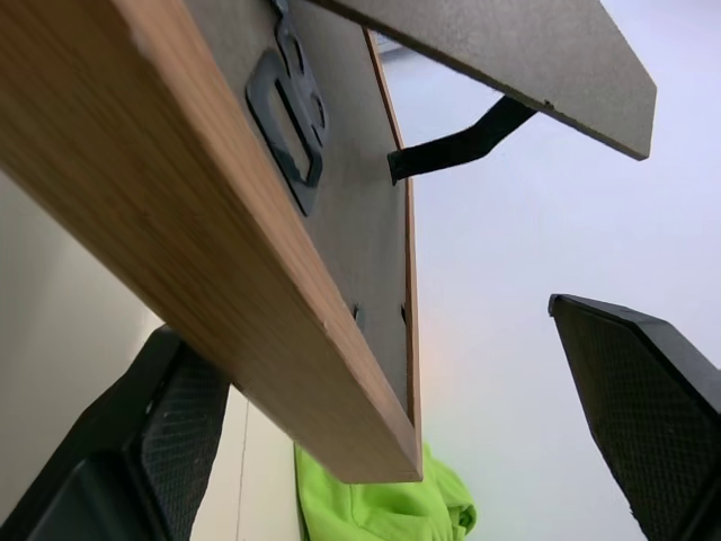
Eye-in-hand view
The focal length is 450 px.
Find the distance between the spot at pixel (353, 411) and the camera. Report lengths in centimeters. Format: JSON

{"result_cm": 7.7}

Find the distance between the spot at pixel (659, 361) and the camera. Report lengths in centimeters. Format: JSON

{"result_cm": 6.7}

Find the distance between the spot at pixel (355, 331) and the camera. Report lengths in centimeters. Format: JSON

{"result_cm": 7.4}

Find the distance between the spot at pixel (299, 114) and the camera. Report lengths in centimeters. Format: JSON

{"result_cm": 8.0}

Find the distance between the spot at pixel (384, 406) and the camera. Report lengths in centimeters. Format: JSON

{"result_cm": 8.2}

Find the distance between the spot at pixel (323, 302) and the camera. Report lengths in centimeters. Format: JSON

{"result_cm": 6.2}

